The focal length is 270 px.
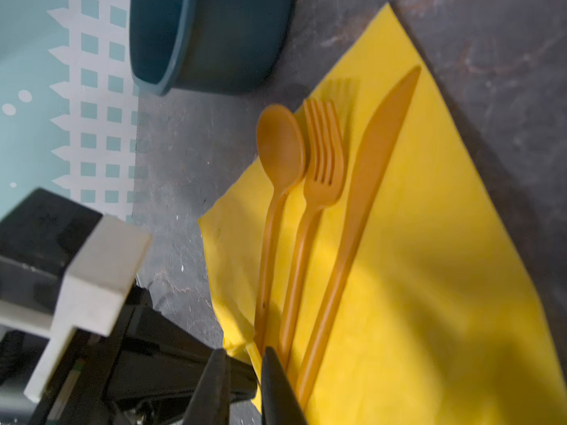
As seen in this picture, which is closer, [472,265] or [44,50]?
[472,265]

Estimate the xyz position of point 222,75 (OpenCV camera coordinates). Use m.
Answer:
(-0.036, -0.075, 0.154)

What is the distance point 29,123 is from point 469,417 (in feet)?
2.33

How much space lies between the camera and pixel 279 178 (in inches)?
6.27

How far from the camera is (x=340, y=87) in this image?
13.3cm

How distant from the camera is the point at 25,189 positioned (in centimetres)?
49.7

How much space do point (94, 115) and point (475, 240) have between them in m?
0.68

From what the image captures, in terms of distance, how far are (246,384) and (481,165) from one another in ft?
0.48

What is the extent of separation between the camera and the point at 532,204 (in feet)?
0.29

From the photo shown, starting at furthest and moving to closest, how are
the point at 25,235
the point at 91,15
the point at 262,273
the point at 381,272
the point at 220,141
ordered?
the point at 91,15, the point at 220,141, the point at 262,273, the point at 381,272, the point at 25,235

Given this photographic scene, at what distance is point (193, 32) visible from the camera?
0.12 metres

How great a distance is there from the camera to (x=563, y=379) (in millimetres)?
81

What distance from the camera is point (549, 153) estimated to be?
0.09 meters

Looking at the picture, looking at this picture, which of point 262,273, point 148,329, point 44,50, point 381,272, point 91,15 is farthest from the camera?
point 91,15

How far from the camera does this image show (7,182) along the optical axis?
47.5 centimetres

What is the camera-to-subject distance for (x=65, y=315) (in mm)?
85

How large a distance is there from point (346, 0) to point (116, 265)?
5.84 inches

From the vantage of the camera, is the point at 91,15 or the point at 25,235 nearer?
the point at 25,235

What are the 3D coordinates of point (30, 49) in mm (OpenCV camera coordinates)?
(-470, -284, 439)

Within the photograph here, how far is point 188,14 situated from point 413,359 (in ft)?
0.52

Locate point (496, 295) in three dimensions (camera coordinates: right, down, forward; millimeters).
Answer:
(62, 23, 90)

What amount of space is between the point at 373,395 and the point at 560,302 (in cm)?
7.2

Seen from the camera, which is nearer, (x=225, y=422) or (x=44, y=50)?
(x=225, y=422)
